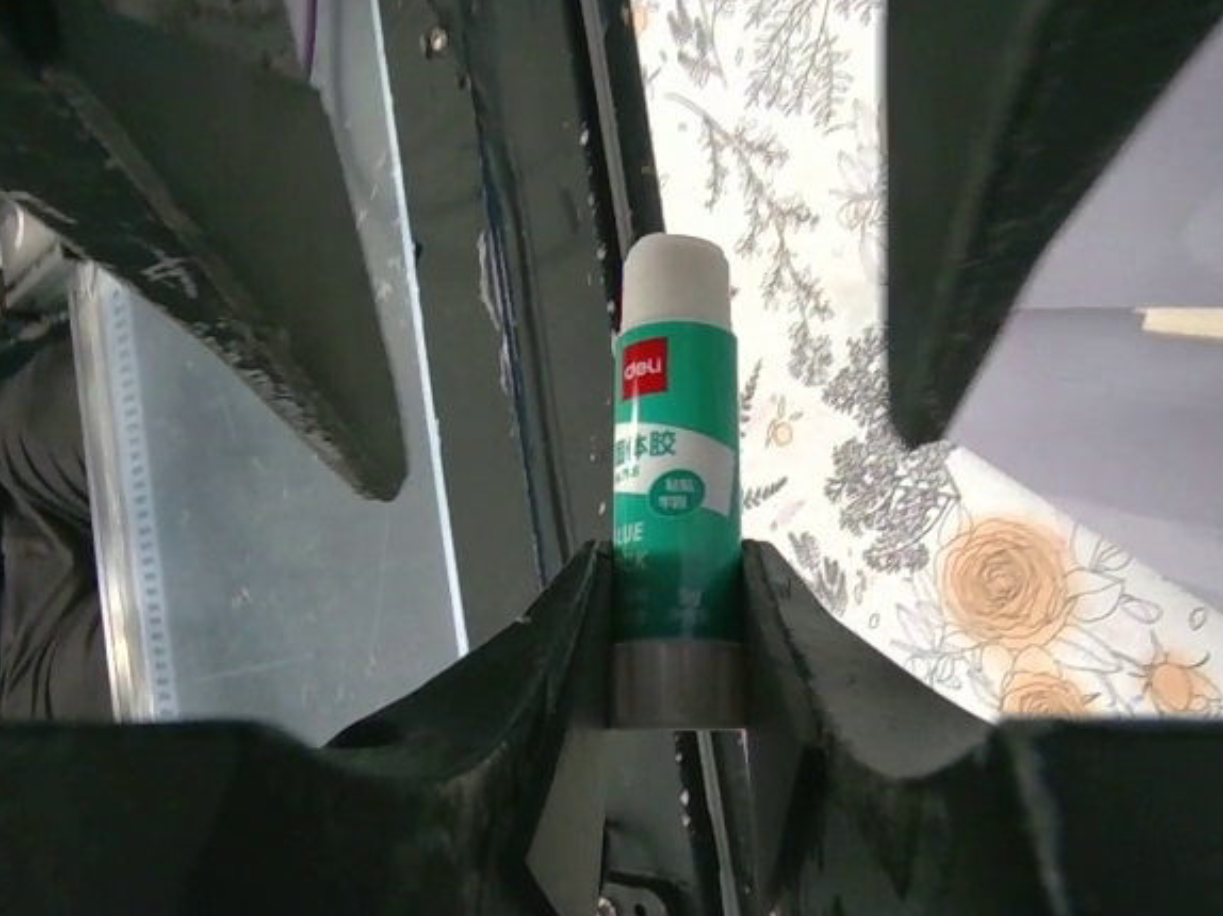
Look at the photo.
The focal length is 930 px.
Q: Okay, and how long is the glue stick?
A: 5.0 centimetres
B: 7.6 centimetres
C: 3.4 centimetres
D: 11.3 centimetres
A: B: 7.6 centimetres
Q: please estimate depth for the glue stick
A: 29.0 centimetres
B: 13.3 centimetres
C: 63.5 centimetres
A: B: 13.3 centimetres
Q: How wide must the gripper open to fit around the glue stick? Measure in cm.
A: 1.8 centimetres
